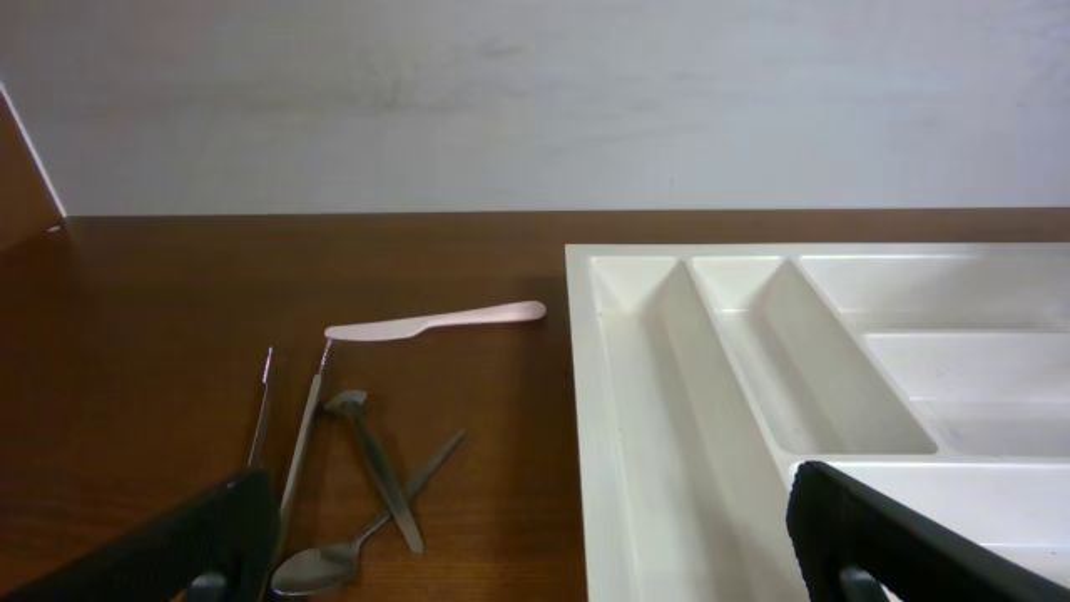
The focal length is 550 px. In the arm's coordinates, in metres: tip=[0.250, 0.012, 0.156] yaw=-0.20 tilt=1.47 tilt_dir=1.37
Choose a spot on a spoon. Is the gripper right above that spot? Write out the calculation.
Spoon: at (326, 566)
Spot straight below the gripper: below the image
Error right in the image ≈ -0.102 m
Error up in the image ≈ 0.092 m
Image right, in the arm's axes = (cos(yaw), sin(yaw)) = (cos(-0.20), sin(-0.20)) = (0.980, -0.199)
Image up, in the arm's axes = (-sin(yaw), cos(yaw)) = (0.199, 0.980)
Move = error right · image right + error up · image up = -0.102 · (0.980, -0.199) + 0.092 · (0.199, 0.980) = (-0.082, 0.110) m
Target = tip + move = (0.250, 0.012) + (-0.082, 0.110) = (0.168, 0.122) m
Length of the move = √((-0.082)² + 0.110²) = 0.137 m
Lined up (within 0.02 m)? 0.137 ≥ 0.02, so no
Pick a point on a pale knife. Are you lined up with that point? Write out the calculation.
Pale knife: at (433, 323)
Spot straight below the gripper: below the image
Error right in the image ≈ -0.084 m
Error up in the image ≈ 0.294 m
Image right, in the arm's axes = (cos(yaw), sin(yaw)) = (cos(-0.20), sin(-0.20)) = (0.980, -0.199)
Image up, in the arm's axes = (-sin(yaw), cos(yaw)) = (0.199, 0.980)
Move = error right · image right + error up · image up = -0.084 · (0.980, -0.199) + 0.294 · (0.199, 0.980) = (-0.024, 0.305) m
Target = tip + move = (0.250, 0.012) + (-0.024, 0.305) = (0.226, 0.317) m
Length of the move = √((-0.024)² + 0.305²) = 0.306 m
Lined up (within 0.02 m)? 0.306 ≥ 0.02, so no
